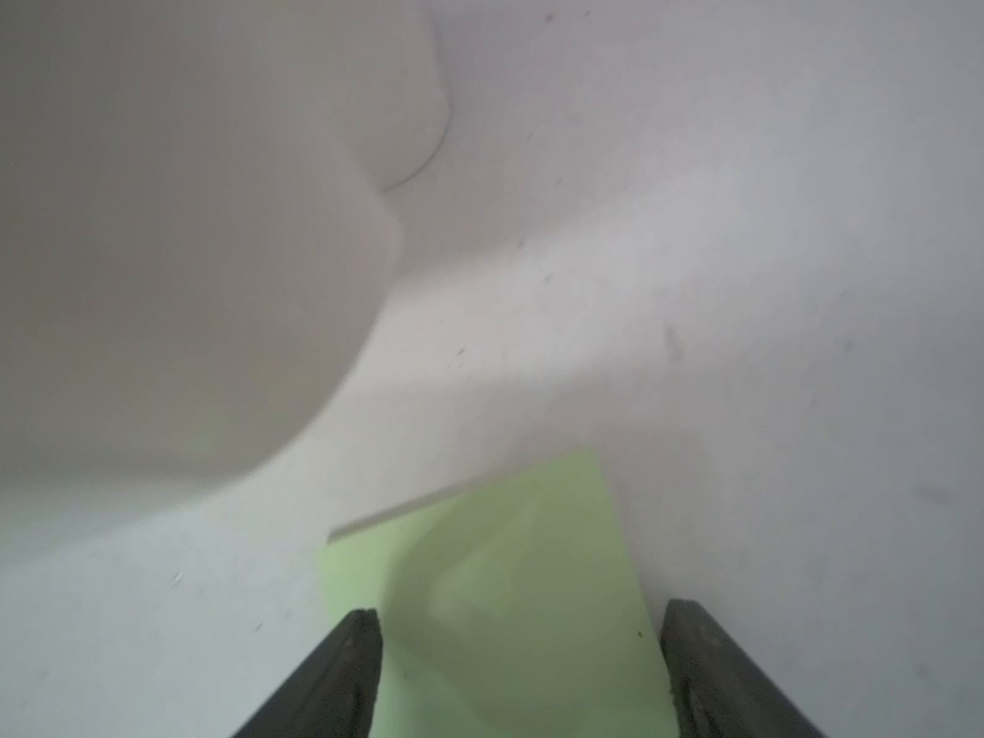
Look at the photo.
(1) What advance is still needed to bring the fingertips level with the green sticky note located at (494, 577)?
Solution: around 0.007 m
